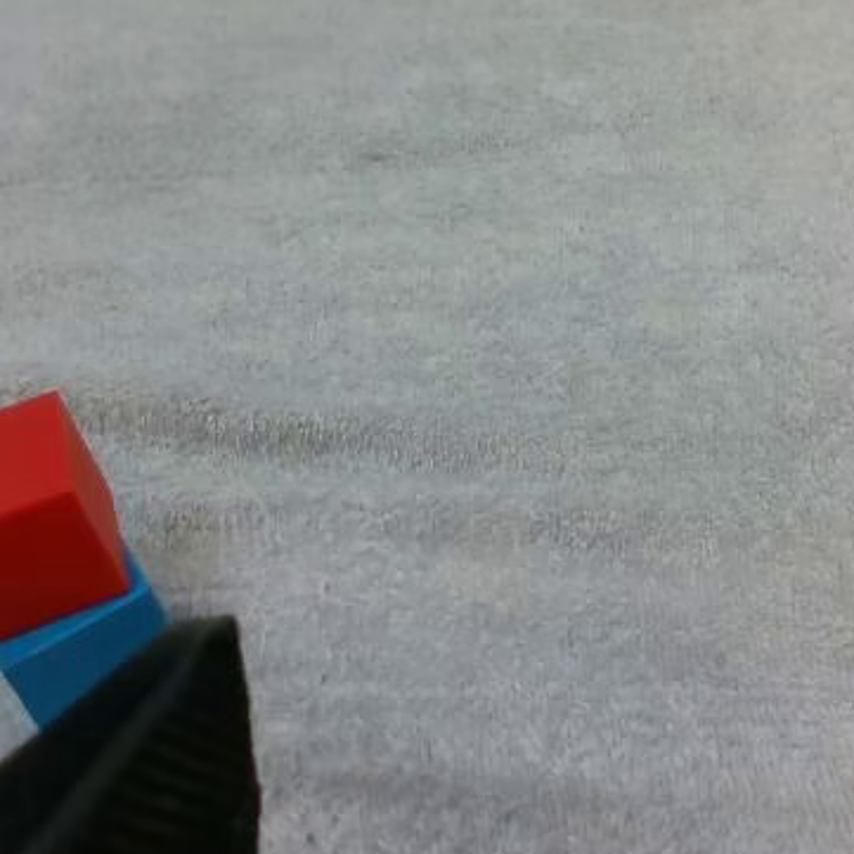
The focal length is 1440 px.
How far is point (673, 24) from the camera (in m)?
0.580
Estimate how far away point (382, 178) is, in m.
0.532
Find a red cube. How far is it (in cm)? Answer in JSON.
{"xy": [13, 531], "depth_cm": 34.5}
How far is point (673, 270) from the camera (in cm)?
48.0
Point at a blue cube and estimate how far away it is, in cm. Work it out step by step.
Position in the image: (60, 661)
Endpoints: (15, 689), (153, 594)
Size in pixels = √((153 - 15)² + (689 - 594)²) = 168 px
True size ≈ 4.0 cm
Depth = focal length · true size / size in pixels = 1440 · 4.0 / 168 = 34.3 cm
